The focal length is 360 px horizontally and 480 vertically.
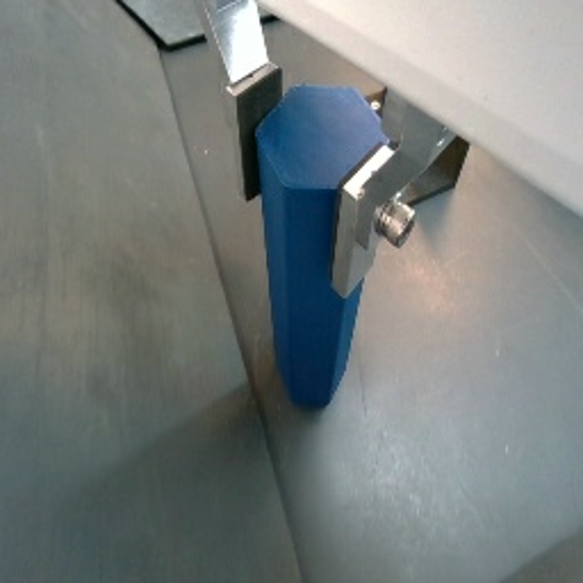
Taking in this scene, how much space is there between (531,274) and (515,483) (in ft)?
0.431

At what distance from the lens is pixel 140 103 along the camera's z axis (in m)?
0.334

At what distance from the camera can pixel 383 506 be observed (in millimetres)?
214

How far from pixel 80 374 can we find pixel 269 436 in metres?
0.118

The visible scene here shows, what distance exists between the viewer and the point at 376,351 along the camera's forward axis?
0.258m

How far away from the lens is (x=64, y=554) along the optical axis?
12.8cm

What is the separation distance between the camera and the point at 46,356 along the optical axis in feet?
0.522

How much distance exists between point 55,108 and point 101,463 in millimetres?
203

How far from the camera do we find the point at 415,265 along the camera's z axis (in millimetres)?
290

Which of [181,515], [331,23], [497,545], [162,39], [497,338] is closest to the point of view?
[331,23]

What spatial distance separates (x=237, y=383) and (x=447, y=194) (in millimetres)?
230

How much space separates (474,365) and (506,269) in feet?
0.253

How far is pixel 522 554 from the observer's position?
0.200 meters

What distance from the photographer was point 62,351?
16.5 centimetres

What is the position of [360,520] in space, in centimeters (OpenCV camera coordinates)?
(4.5, 10.3, 21.1)

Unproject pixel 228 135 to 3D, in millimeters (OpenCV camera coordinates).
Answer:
(-59, -122, 371)

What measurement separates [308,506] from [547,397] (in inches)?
6.74

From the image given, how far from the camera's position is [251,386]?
25.0 centimetres

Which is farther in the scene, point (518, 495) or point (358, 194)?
point (518, 495)

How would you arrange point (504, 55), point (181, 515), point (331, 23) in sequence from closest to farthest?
point (504, 55) < point (331, 23) < point (181, 515)

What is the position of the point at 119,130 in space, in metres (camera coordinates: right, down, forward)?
(-0.136, -0.099, 0.290)

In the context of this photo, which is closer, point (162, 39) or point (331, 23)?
point (331, 23)

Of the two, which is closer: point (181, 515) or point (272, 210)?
point (272, 210)
